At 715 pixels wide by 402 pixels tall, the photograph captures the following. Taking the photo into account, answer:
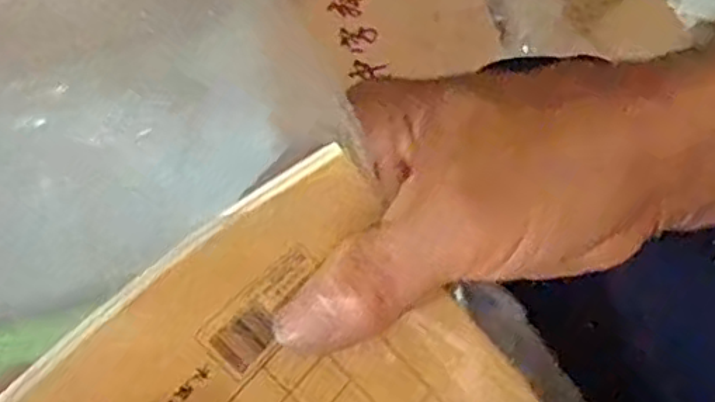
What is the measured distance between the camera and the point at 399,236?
198 millimetres

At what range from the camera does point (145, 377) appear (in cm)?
20.5

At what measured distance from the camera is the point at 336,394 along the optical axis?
224 mm

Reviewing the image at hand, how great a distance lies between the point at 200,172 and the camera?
0.708m

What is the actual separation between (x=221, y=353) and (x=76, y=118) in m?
0.510

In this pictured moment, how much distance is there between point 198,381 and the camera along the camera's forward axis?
0.210 meters

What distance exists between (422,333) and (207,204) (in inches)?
19.77

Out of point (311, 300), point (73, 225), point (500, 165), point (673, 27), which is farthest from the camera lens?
point (73, 225)

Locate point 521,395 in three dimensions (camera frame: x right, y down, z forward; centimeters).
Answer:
(5.1, 6.0, 24.9)

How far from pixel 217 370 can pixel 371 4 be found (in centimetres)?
46.6

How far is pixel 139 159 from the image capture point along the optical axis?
0.692 meters

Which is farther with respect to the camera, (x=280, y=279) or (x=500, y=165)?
(x=280, y=279)

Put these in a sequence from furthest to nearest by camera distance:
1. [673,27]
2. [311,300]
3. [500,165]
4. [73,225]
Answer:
[73,225], [673,27], [311,300], [500,165]

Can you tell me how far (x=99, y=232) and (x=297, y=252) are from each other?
0.523m

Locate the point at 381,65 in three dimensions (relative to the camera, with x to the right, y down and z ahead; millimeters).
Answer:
(19, -106, 613)

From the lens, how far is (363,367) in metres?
0.227

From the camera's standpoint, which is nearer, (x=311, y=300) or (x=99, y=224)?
(x=311, y=300)

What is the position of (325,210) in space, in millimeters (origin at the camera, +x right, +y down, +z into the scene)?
(-8, 2, 209)

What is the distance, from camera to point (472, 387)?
0.793 feet

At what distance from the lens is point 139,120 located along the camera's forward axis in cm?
68.6

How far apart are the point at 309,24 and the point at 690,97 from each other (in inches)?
17.52

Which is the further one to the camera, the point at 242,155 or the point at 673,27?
the point at 242,155

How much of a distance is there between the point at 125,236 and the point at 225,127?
0.128m
